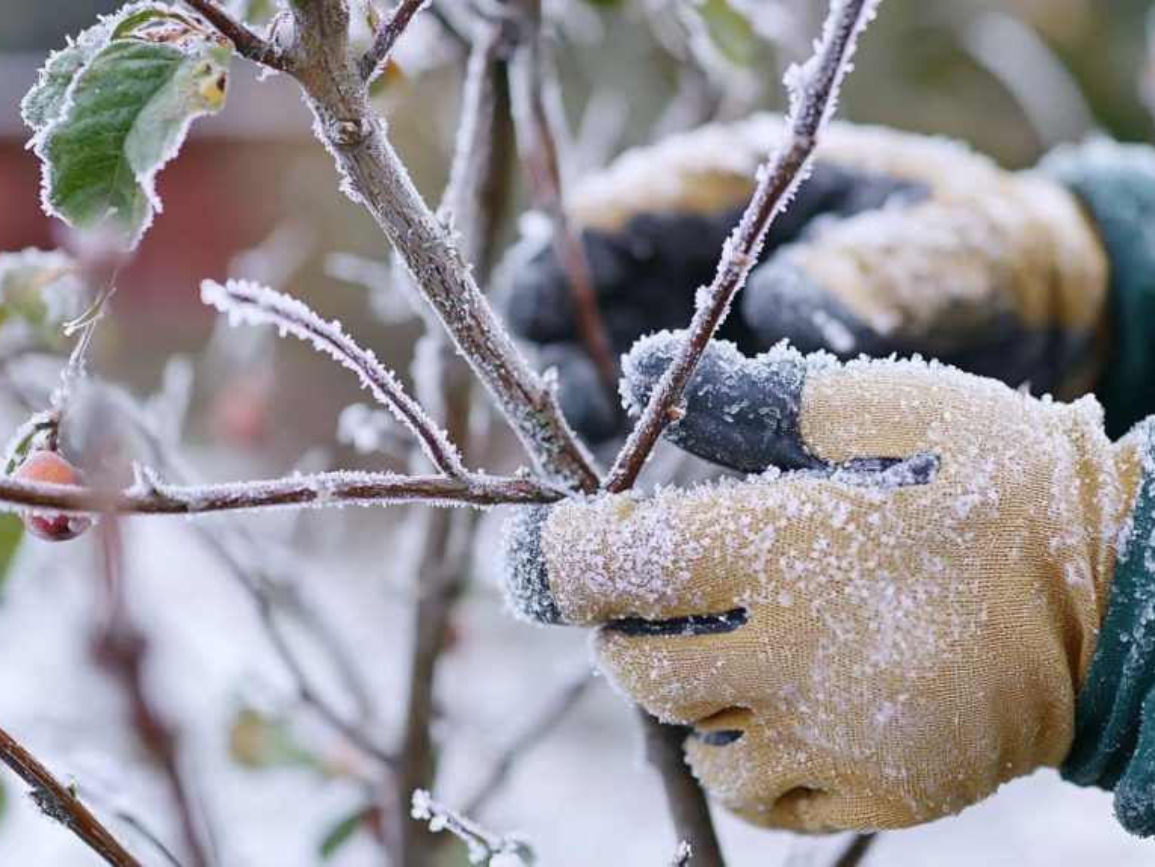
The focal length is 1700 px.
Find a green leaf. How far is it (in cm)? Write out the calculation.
Pixel: (127, 130)
Edge pixels: (64, 218), (194, 40)
Size in the image = sqrt((194 - 64)**2 + (218 - 40)**2) = 220 px
Real size ~ 4.8 cm
Distance from the camera = focal length * real size / size in the image = 1700 * 4.8 / 220 = 37.1 cm
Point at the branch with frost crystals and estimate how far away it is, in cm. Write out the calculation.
Pixel: (341, 351)
Edge pixels: (206, 280), (465, 468)
Size in the image = sqrt((465 - 206)**2 + (468 - 280)**2) = 320 px
Real size ~ 7.2 cm
Distance from the camera = focal length * real size / size in the image = 1700 * 7.2 / 320 = 38.2 cm
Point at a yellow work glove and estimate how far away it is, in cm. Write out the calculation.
Pixel: (846, 582)
Edge pixels: (512, 591), (1110, 573)
Size in the image = sqrt((1110 - 512)**2 + (591 - 573)**2) = 598 px
Real size ~ 16.0 cm
Distance from the camera = focal length * real size / size in the image = 1700 * 16.0 / 598 = 45.5 cm
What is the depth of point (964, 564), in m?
0.45
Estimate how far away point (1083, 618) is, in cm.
46.3
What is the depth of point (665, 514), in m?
0.44
